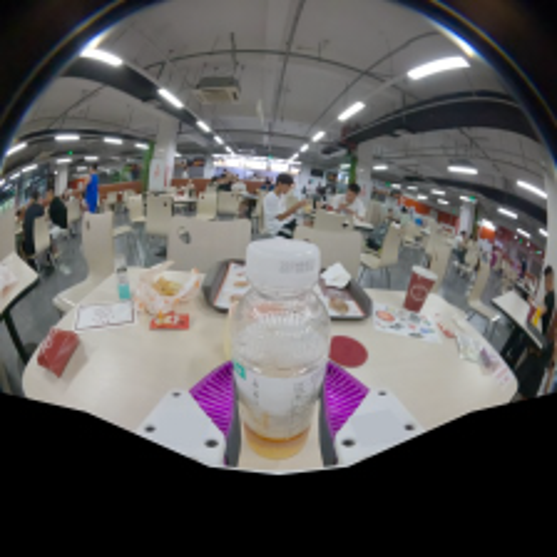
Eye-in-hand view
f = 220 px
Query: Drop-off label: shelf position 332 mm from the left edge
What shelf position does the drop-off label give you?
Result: 332 mm from the left edge
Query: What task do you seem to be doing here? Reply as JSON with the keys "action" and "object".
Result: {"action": "grasping", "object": "bottle"}
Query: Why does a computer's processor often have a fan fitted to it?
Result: The fan carries heat away so the processor doesn't overheat.
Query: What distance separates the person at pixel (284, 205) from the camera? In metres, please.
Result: 2.62 m.
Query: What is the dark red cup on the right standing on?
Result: The dark red cup is standing on the pale table.
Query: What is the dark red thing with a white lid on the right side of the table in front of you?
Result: A drink cup
